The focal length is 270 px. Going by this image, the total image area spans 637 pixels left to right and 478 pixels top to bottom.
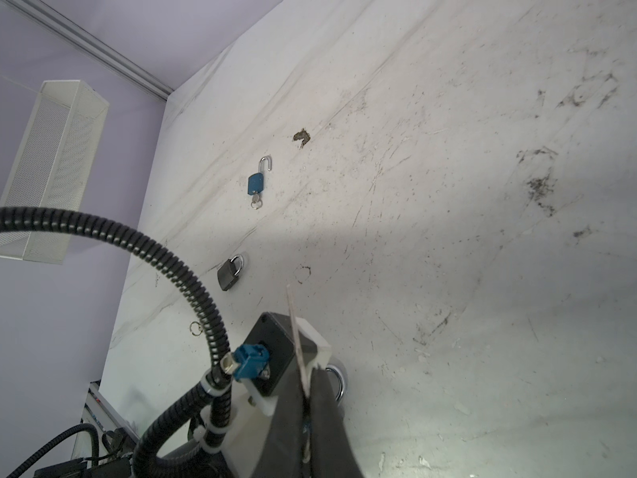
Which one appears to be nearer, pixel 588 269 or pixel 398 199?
pixel 588 269

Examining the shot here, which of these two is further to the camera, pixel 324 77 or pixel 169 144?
pixel 169 144

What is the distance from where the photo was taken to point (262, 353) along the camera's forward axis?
0.481ft

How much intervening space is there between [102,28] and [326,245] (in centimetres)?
73.4

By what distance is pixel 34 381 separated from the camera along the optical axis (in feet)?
1.72

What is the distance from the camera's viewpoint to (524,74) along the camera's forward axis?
215mm

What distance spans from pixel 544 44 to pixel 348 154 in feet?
0.57

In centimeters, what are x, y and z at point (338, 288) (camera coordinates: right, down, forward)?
(1.9, 4.6, 27.1)

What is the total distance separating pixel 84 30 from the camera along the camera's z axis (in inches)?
22.78

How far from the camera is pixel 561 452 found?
0.542 ft

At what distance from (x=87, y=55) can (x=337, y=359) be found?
2.776 ft

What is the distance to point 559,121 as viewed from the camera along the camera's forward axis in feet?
0.65

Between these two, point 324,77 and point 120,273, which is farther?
point 120,273

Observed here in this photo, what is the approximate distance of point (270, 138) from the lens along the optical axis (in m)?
0.39

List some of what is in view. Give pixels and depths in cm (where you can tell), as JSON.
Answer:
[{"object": "open blue padlock", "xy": [255, 184], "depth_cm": 37.5}, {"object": "key", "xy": [294, 331]}, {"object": "small ring", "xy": [195, 329]}, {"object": "dark padlock", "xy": [229, 273], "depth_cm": 36.4}]

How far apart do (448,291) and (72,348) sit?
762mm

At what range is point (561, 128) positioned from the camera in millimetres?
195

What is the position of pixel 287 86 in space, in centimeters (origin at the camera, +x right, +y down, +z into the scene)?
(-4.8, -21.4, 39.5)
